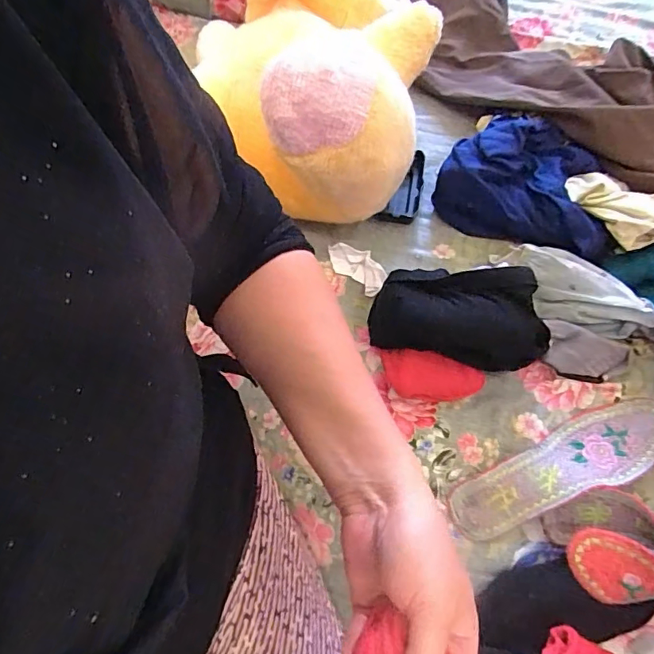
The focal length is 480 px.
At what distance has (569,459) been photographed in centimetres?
46.1

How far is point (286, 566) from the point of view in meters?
0.39

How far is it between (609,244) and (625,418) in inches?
7.45

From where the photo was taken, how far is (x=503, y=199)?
0.54m

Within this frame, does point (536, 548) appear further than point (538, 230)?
No

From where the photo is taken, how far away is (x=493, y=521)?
443mm

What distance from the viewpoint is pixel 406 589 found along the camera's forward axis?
0.24 m

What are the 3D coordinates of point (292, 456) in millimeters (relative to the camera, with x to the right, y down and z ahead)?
(-36, 135, 496)

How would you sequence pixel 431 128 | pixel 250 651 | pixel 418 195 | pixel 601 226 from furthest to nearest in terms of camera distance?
pixel 431 128 > pixel 418 195 > pixel 601 226 > pixel 250 651

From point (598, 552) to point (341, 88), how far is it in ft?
1.39

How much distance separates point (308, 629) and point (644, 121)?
0.62 m

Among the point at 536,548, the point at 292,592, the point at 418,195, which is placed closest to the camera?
the point at 292,592

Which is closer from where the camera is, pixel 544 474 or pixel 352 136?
pixel 352 136

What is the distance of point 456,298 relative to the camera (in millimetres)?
469

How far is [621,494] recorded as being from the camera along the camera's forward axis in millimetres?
428

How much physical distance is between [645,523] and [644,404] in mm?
123

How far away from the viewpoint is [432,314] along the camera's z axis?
463 millimetres

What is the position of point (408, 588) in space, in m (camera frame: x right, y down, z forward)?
(0.042, 0.135, 0.244)

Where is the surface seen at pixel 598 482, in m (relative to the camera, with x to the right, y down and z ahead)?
(0.250, 0.143, 0.439)

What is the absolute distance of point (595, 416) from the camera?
48.8cm

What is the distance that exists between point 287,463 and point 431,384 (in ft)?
0.56

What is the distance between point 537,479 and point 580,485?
36mm

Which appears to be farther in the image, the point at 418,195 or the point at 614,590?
the point at 418,195
